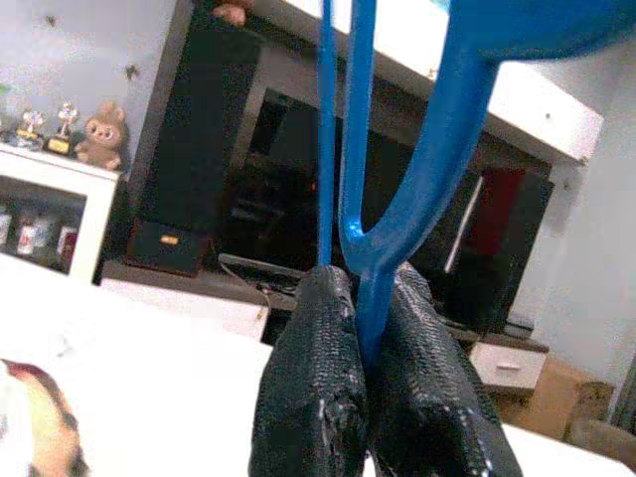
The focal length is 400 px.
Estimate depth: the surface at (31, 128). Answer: Roughly 132.4 cm from the viewpoint.
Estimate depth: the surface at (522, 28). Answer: Roughly 6.1 cm from the viewpoint.
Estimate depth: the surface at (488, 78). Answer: Roughly 6.2 cm from the viewpoint.
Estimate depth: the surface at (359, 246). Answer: Roughly 7.2 cm from the viewpoint.
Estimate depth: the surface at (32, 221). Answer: Roughly 113.3 cm from the viewpoint.
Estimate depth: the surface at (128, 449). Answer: Roughly 33.9 cm from the viewpoint.
